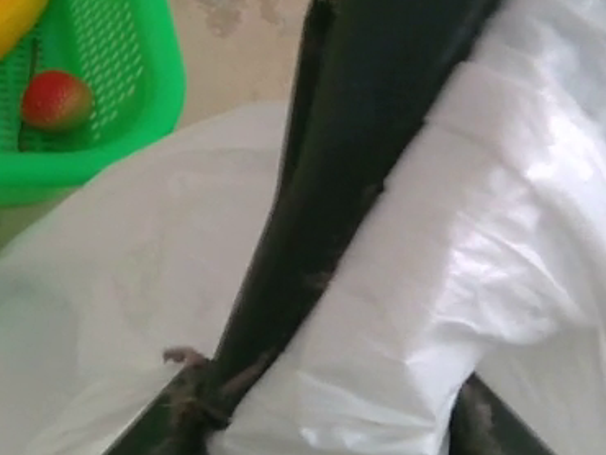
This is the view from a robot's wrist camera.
Q1. How far off is pixel (439, 189) from whoever took this picture?
A1. 0.071 m

Q2. How far off is pixel (524, 203) from whoever took this picture?
A2. 0.071 m

Q3. How far off is the bunched handle strip at (483, 216) from whoever took this picture?
A3. 0.072 m

Q4. How far off is the small red fruit at (54, 100) from whoever took this picture?
A4. 0.353 m

Q5. How far off is pixel (600, 130) from whoever took this picture?
A5. 0.069 m

